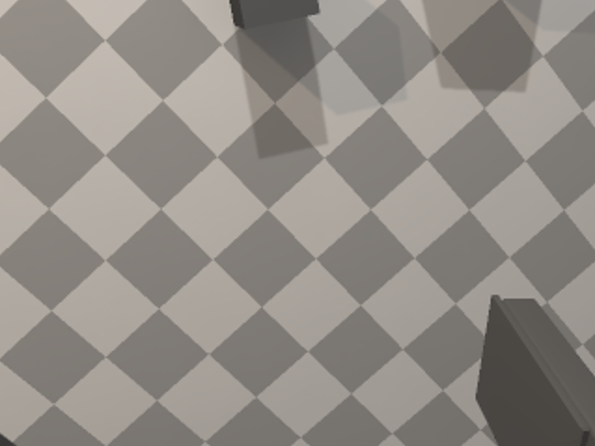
Operator: Checking: how far is the surface at (x=133, y=77) from my camera right now?
Robot: 393 mm from the camera.
Operator: Checking: how far is the surface at (x=411, y=254) from my camera right now?
Robot: 473 mm from the camera.
Operator: Checking: how far is the surface at (x=364, y=247) from my camera right now?
Robot: 464 mm from the camera.
Operator: Checking: how far is the surface at (x=159, y=170) from my camera right now?
Robot: 415 mm from the camera.
Operator: Checking: how far is the surface at (x=344, y=267) from my camera right now?
Robot: 465 mm from the camera.
